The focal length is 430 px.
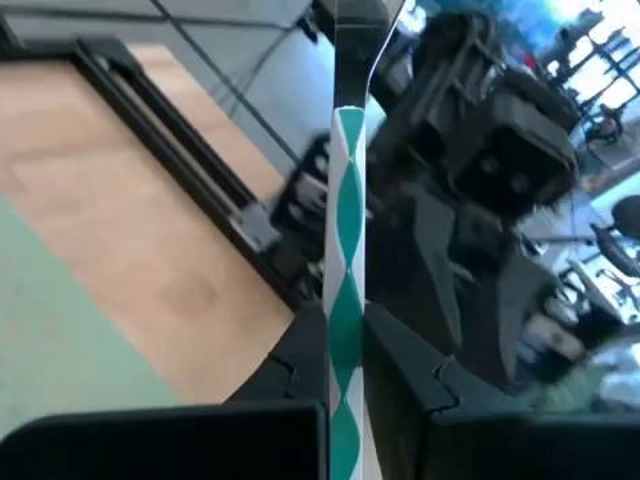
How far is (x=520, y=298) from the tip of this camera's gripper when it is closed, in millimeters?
120

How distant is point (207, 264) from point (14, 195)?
0.192 meters

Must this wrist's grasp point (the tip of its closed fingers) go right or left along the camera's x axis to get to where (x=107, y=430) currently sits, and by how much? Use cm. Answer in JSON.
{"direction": "left", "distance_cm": 2.4}

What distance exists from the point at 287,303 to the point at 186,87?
35.9cm

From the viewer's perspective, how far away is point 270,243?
1.706ft

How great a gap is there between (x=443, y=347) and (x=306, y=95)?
3034mm

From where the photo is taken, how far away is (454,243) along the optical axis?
220 millimetres

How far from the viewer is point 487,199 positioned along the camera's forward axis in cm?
22.9

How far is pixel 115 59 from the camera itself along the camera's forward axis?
54.1 cm

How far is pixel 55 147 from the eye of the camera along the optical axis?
433 mm

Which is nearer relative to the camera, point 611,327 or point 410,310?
point 410,310

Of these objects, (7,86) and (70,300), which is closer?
(70,300)

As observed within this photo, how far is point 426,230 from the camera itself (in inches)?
7.59

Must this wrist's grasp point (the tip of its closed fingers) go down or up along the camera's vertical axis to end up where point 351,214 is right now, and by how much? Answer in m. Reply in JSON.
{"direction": "up", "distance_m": 0.026}

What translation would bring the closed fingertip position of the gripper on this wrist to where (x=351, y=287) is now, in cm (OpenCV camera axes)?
(0.1, -1.0, -1.4)

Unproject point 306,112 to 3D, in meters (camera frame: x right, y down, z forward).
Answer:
(-0.097, -0.837, 2.847)

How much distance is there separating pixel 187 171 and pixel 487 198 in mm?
388

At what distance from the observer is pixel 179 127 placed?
0.552m

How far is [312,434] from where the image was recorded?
36 mm

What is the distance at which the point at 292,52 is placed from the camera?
3.324 meters

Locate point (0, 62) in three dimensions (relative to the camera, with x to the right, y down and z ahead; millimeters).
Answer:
(-341, -190, 444)

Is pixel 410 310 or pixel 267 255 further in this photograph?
pixel 267 255

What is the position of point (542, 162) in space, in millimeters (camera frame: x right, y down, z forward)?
(108, -38, 214)

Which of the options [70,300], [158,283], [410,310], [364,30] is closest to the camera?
[364,30]

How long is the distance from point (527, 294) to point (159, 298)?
33.0 cm

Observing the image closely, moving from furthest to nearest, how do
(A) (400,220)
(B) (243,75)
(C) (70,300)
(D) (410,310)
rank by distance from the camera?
(B) (243,75)
(C) (70,300)
(A) (400,220)
(D) (410,310)

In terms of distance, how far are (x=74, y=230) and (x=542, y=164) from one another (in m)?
0.385
